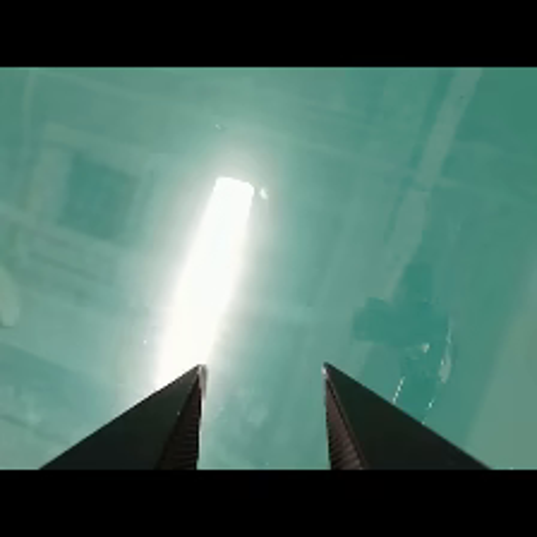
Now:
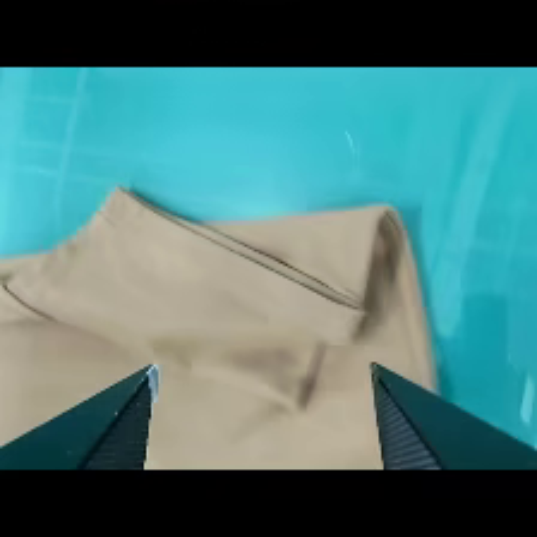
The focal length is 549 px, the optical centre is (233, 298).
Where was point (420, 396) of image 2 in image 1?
on the gripper
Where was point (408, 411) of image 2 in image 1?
on the gripper
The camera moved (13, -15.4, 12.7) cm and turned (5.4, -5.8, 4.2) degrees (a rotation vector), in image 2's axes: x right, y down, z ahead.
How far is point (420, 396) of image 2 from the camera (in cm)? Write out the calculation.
Same point in image 1: it moves with the camera, so can't triangulate
Depth ≈ 13.7 cm
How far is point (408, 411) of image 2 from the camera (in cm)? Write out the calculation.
Same point in image 1: it moves with the camera, so can't triangulate
Depth ≈ 13.2 cm
